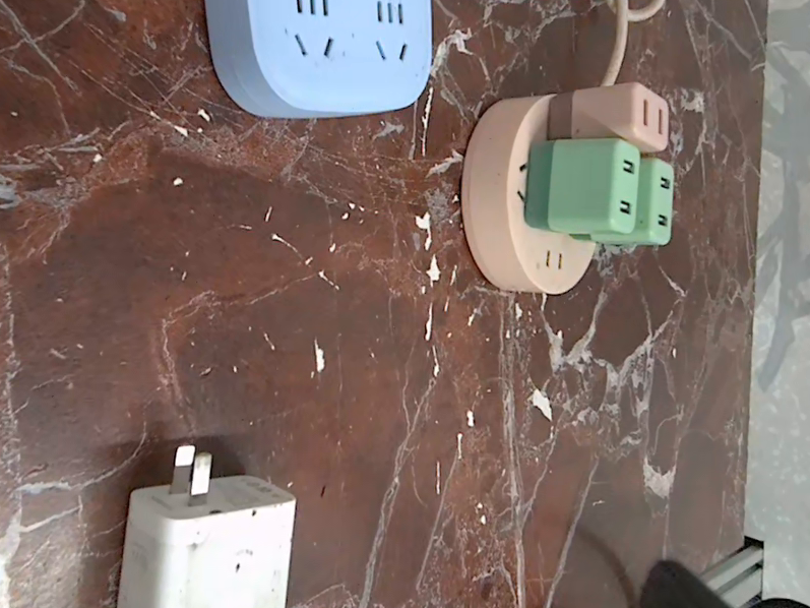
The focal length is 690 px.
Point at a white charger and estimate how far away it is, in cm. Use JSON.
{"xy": [208, 536], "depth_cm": 22.0}
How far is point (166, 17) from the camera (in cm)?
24.3
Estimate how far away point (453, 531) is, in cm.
35.8
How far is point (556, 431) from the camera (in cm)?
42.8
